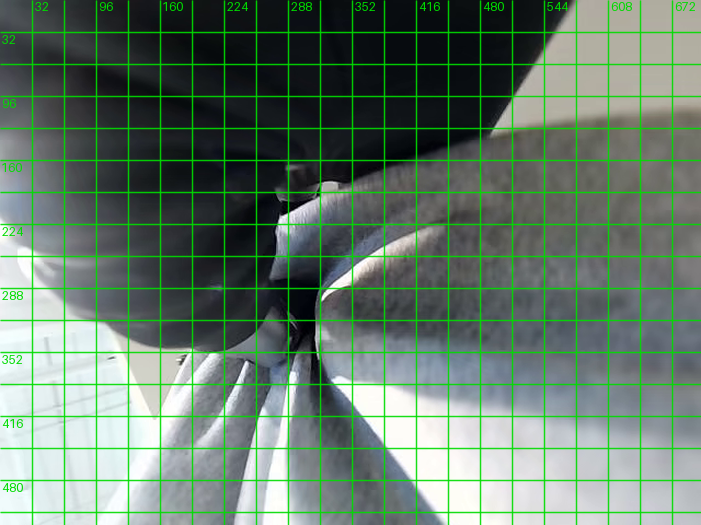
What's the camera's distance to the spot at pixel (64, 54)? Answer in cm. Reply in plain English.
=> The spot at pixel (64, 54) sits about 3.9 cm away.
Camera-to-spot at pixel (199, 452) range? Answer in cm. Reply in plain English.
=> About 8.2 cm.
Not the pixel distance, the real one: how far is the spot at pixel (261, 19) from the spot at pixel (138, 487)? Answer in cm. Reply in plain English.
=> About 9.4 cm, straight-line.
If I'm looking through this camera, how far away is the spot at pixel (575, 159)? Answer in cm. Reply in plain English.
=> 6.1 cm, roughly.
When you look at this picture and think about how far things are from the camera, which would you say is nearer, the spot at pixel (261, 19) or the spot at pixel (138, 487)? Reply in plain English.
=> I'd say the spot at pixel (261, 19).
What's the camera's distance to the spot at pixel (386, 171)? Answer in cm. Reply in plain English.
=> I'd say 7.7 cm.
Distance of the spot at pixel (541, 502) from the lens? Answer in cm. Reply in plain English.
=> 5.2 cm, roughly.
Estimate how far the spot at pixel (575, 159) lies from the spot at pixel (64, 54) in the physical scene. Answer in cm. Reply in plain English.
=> Best guess: 7.6 cm.
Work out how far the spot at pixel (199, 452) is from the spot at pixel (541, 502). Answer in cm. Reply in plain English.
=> My estimate is 7.0 cm.
